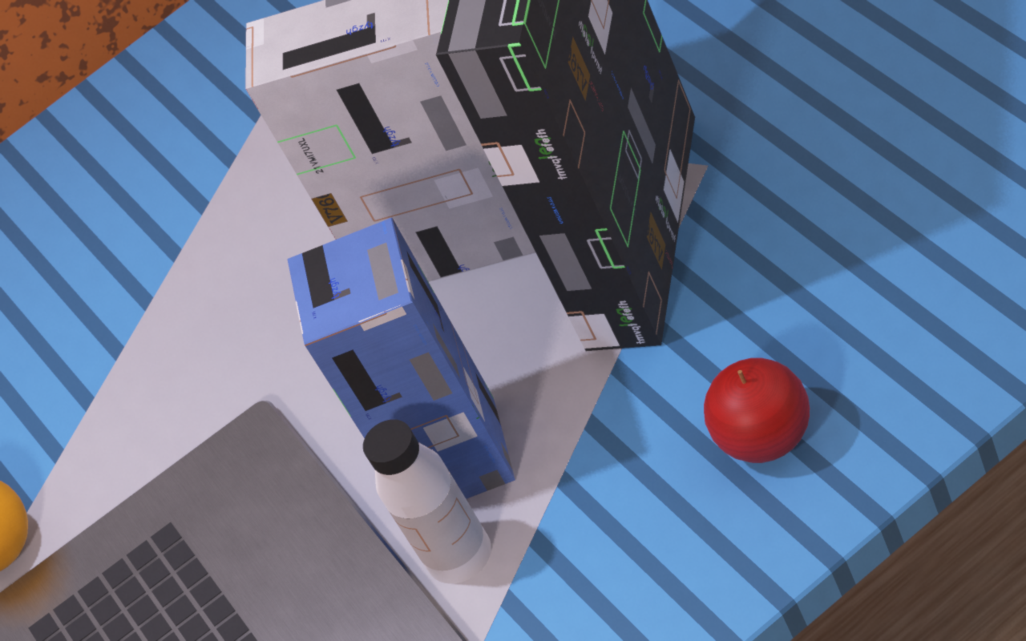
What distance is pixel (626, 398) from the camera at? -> 5.2 ft
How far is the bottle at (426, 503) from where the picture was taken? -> 4.8 ft
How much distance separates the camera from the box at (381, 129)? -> 5.2 ft
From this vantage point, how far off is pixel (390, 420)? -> 4.8 ft
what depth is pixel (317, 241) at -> 5.8 ft
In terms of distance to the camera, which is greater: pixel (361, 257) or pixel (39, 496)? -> pixel (39, 496)
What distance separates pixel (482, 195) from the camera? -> 5.4 ft
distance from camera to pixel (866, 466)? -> 4.9 ft
